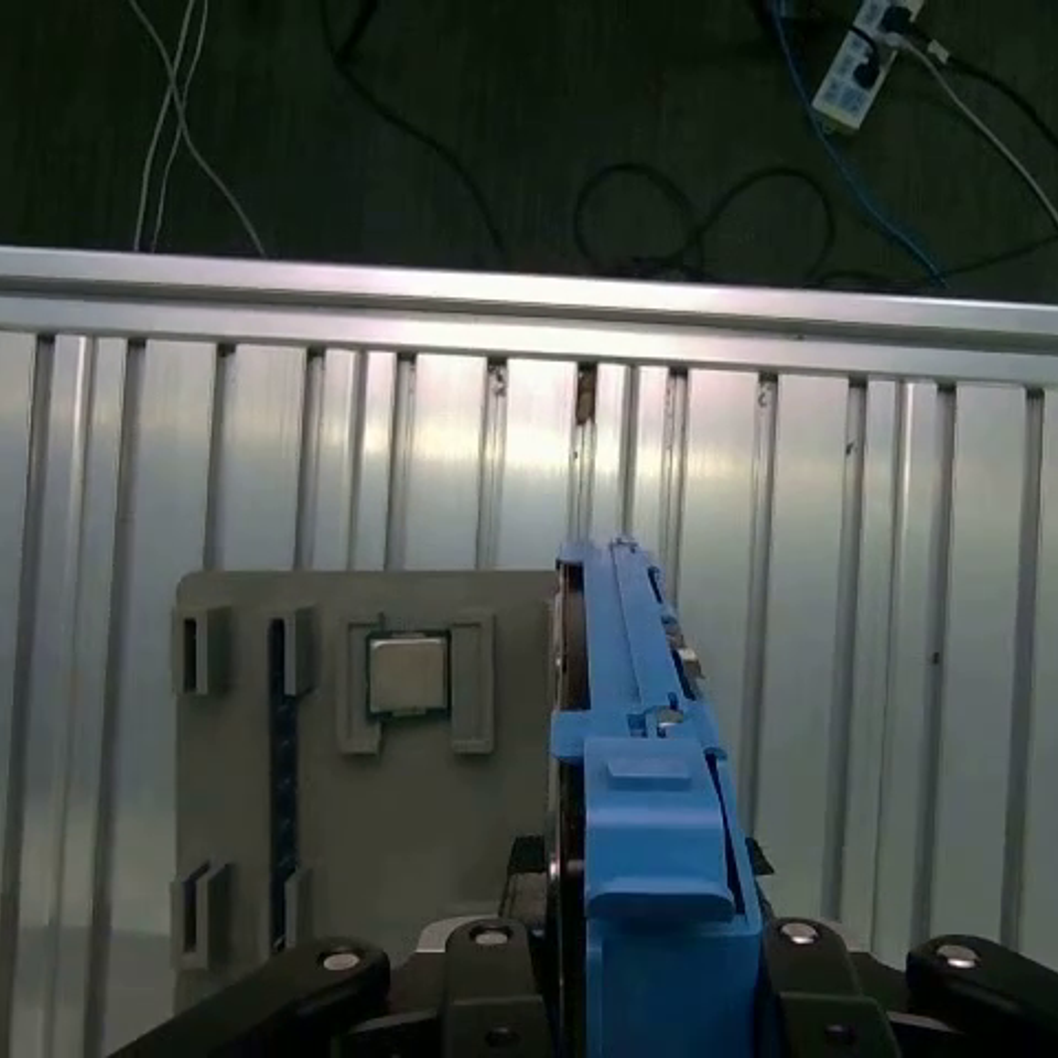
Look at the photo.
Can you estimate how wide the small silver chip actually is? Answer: 33 millimeters.
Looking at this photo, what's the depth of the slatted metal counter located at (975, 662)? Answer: 386 millimeters.
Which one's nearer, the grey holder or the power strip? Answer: The grey holder.
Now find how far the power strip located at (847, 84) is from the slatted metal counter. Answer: 1113 millimeters.
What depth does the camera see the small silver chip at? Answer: 365 millimeters.
